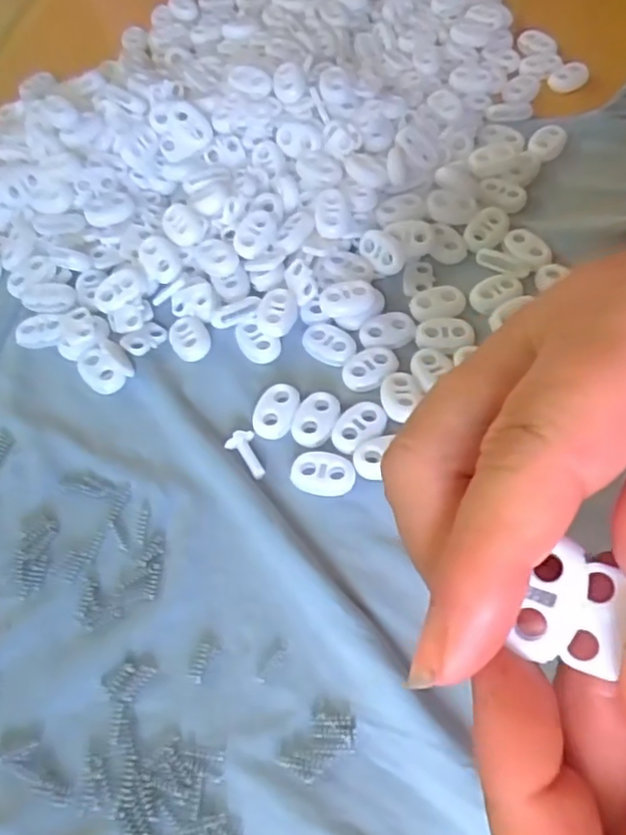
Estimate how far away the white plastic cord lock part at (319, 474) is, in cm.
22.7
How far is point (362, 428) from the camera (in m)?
0.231
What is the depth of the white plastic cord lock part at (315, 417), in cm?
23.6
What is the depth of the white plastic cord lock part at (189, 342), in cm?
26.1
